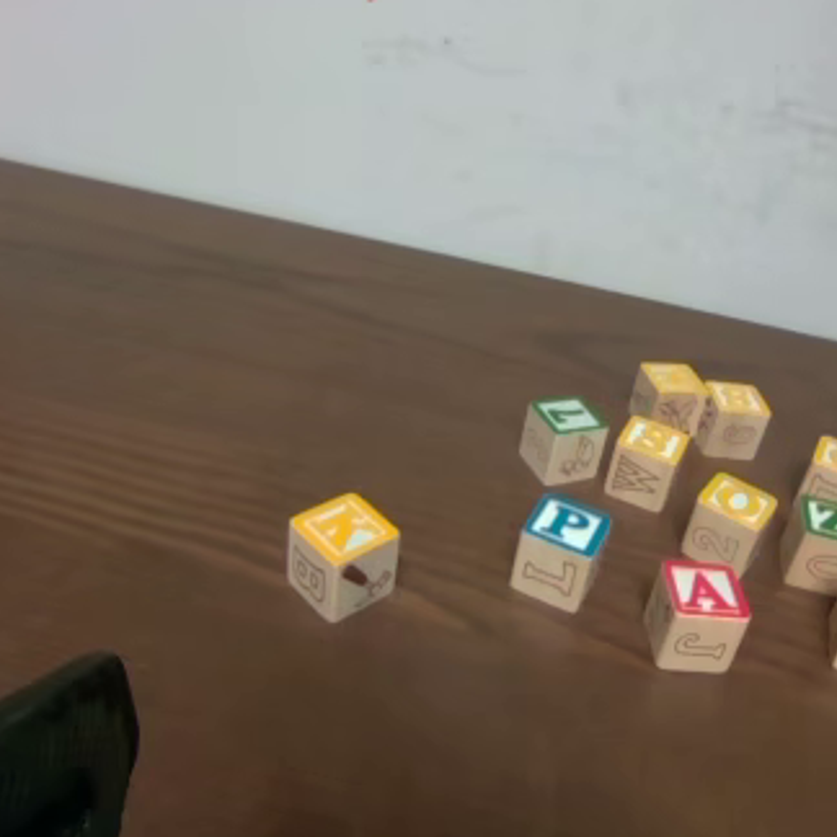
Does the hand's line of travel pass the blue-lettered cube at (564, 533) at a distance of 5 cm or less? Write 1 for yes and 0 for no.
0

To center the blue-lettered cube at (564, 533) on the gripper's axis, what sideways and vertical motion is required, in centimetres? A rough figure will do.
right 1 cm, down 12 cm

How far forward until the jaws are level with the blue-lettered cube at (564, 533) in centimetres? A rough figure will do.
20 cm

